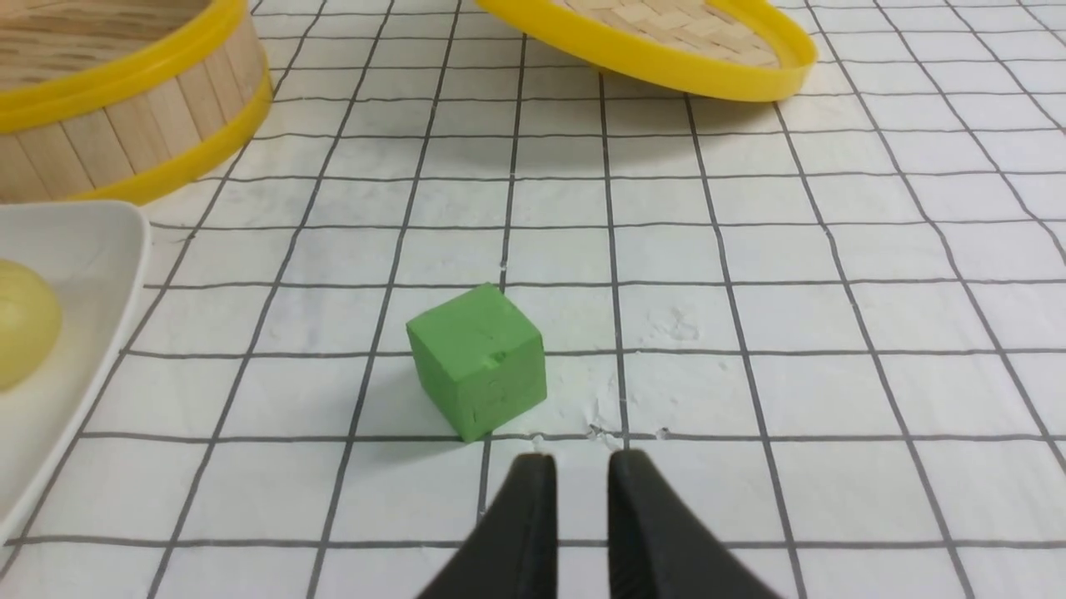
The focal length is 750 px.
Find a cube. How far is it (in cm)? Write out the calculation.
Location: (476, 359)
Edge pixels: (446, 302), (516, 417)
Span in the image = sqrt((516 - 446)^2 + (417 - 302)^2) = 135 px
Physical span ≈ 4.8 cm
Distance = focal length * physical span / span in the image = 750 * 4.8 / 135 = 26.7 cm
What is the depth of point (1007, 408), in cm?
27.1
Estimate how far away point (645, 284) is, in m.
0.322
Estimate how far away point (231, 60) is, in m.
0.390
